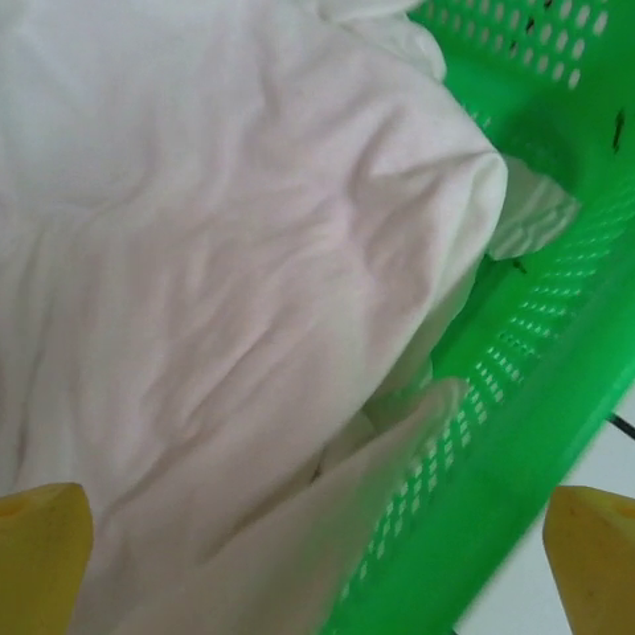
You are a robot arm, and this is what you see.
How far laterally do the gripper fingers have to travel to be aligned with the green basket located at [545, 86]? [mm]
Right: 97 millimeters
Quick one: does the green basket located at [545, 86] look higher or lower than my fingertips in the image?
Higher
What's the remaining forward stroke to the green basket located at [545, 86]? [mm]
172 millimeters
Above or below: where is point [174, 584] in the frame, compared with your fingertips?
Below
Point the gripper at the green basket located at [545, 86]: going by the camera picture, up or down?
Up
